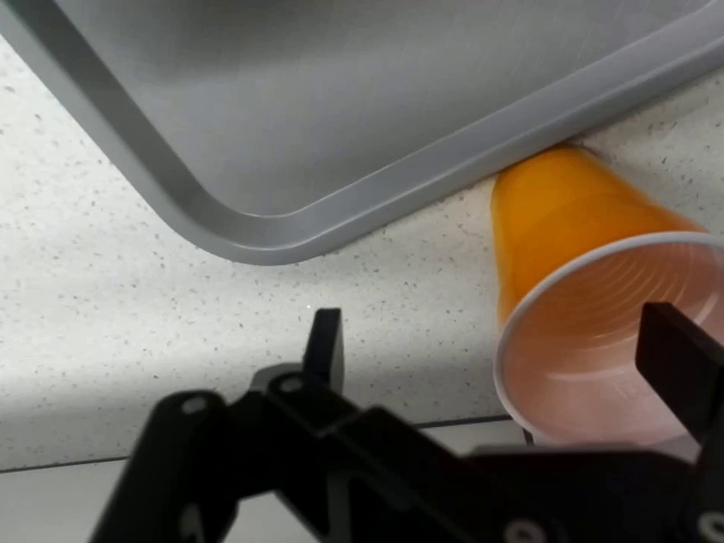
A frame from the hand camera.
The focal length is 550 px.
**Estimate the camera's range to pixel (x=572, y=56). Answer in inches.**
Estimated at 9.1 in.

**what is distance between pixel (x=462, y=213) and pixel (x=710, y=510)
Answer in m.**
Just about 0.218 m.

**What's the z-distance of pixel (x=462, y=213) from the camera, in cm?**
Around 27.9 cm.

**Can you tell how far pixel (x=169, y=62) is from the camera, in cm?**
I'd estimate 24.1 cm.

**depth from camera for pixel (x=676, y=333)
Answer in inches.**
Looks like 5.3 in.

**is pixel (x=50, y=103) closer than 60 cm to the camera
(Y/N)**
Y.

